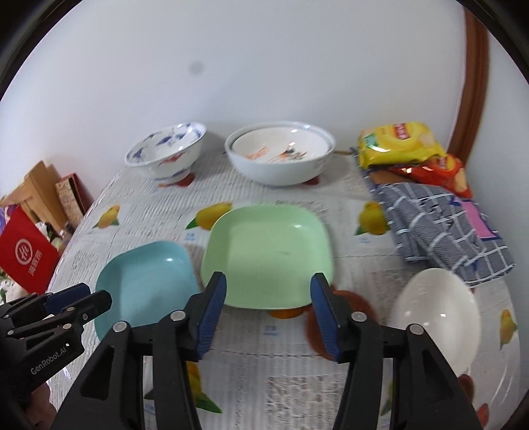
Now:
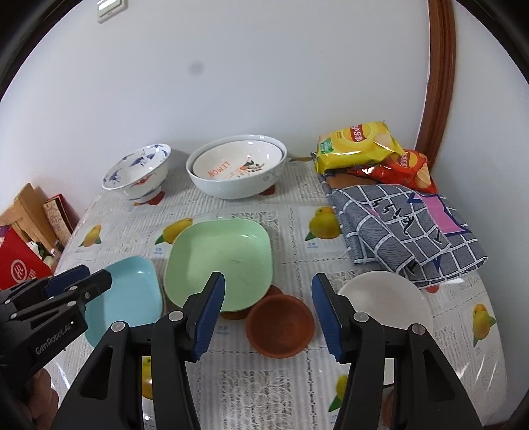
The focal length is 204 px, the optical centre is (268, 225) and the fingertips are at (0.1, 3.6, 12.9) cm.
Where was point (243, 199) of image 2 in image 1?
[287, 187]
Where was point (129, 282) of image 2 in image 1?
[154, 270]
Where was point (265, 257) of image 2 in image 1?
[319, 250]
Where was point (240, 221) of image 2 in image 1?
[289, 209]
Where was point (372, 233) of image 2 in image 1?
[426, 231]
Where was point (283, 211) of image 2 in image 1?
[331, 203]
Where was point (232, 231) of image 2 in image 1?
[279, 219]
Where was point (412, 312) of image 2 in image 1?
[463, 313]
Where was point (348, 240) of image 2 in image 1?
[399, 237]
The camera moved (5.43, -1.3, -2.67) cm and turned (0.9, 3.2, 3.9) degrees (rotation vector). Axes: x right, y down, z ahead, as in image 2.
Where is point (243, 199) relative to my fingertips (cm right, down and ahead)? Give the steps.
Match in image 1: (287, 187)
Lens distortion: small
With the camera's turn undone = (287, 187) rotated by (-0.9, -3.2, -3.9) degrees = (273, 190)
Shift in x = 273 - 243 = 30 px
Pixels from centre = 273 - 268 = 5 px
Depth = (focal length * move right - pixels from centre * move ahead) / shift = (204 * 5.43 - 5 * (-2.67)) / 30 = (1107.72 - (-13.35)) / 30 = 1121.07 / 30 = 37.4 cm
Right of the camera = (x - centre x) * depth / focal length = (243 - 268) * 37.4 / 204 = -4.6 cm
Down from the camera = (y - centre y) * depth / focal length = (199 - 225) * 37.4 / 204 = -4.8 cm
Offset = (right, down, depth) - fingertips = (-4.6, -4.8, 37.4) - (0.1, 3.6, 12.9) = (-4.7, -8.4, 24.5) cm
If I closed now, would that point be between the fingertips? no
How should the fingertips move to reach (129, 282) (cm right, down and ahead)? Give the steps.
Match in image 1: (154, 270)
Lens distortion: too large to triangulate
Depth: about 24.8 cm
Right of the camera: about -21.2 cm
Down from the camera: about 8.7 cm
Offset = (right, down, depth) - fingertips = (-21.2, 8.7, 24.8) - (0.1, 3.6, 12.9) = (-21.3, 5.1, 11.9) cm
If I closed now, would that point be between the fingertips? no
